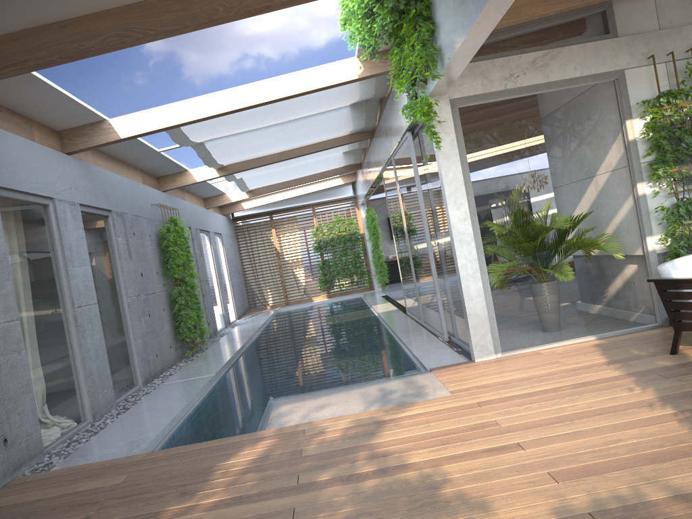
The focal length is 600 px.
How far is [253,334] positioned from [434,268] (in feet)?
19.9

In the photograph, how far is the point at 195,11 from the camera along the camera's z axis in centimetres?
461

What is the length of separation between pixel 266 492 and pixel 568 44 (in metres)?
5.15

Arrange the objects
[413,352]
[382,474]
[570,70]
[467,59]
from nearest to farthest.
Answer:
[382,474] → [467,59] → [570,70] → [413,352]

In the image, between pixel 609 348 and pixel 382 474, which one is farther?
pixel 609 348

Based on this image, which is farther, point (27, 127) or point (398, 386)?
point (27, 127)

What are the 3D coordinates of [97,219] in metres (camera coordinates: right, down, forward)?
(-3.26, -0.52, 7.87)

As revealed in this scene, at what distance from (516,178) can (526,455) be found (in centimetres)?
340

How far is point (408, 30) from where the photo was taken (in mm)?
5360

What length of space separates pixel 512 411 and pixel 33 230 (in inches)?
193

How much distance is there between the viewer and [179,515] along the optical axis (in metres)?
3.45

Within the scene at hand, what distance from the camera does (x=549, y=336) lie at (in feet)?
20.1

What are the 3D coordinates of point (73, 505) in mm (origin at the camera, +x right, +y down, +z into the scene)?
(-1791, 1618, 3936)

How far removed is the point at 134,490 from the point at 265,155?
8.23 meters

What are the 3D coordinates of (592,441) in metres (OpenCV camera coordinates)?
(1.41, 1.04, 3.43)

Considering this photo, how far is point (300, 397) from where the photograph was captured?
5.93m

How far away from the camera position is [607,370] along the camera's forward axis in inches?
191

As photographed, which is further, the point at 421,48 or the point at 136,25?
the point at 421,48

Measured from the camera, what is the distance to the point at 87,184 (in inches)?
297

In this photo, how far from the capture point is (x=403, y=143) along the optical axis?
8110 millimetres

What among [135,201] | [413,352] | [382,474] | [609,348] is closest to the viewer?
[382,474]

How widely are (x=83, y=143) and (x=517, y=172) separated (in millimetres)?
5037

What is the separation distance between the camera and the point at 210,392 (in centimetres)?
741
